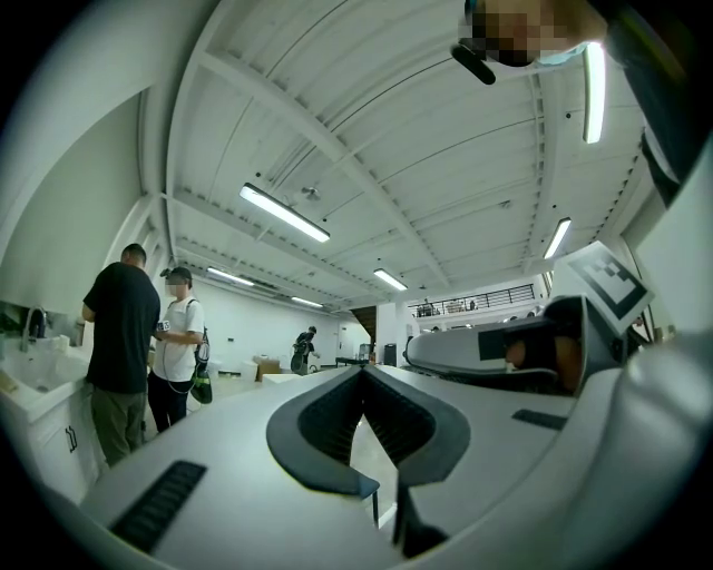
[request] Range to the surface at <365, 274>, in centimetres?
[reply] around 400.8 cm
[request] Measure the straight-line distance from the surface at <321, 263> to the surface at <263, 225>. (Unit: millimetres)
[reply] around 1347 mm
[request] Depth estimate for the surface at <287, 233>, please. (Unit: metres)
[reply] around 2.553 m
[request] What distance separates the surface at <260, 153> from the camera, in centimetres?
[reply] around 126.4 cm
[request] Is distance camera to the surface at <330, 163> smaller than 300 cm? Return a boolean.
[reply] true
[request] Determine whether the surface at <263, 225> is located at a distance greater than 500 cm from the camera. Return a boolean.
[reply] false
